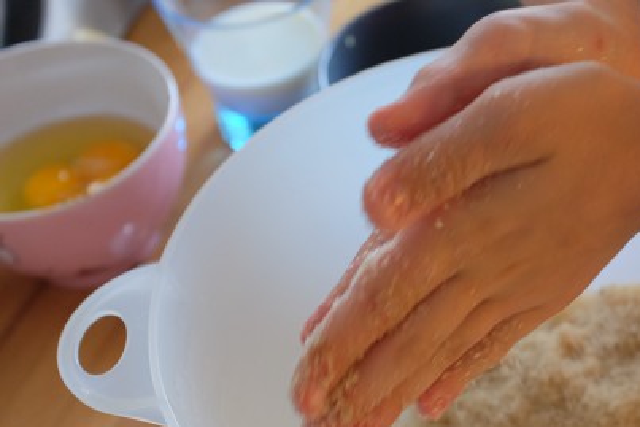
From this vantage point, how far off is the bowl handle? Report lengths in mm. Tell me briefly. Somewhere near 507 mm.
